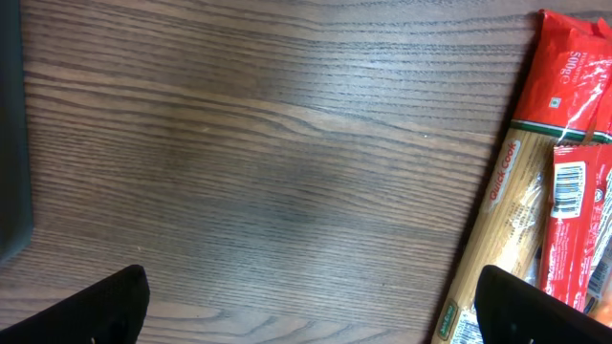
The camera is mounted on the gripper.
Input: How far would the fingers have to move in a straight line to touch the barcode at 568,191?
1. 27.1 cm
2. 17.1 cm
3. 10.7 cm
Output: 2
